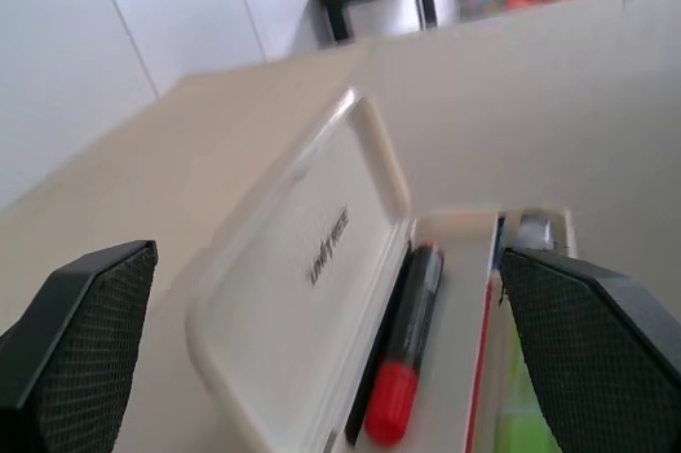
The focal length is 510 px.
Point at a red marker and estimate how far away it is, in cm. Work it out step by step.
Position in the image: (396, 382)
Endpoints: (389, 340), (424, 349)
Size in the image = √((424 − 389)² + (349 − 340)²) = 36 px
True size ≈ 1.6 cm
Distance = focal length × true size ÷ size in the image = 510 × 1.6 ÷ 36 = 22.7 cm
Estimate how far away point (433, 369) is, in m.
0.226
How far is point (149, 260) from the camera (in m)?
0.100
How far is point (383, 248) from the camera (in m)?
0.281
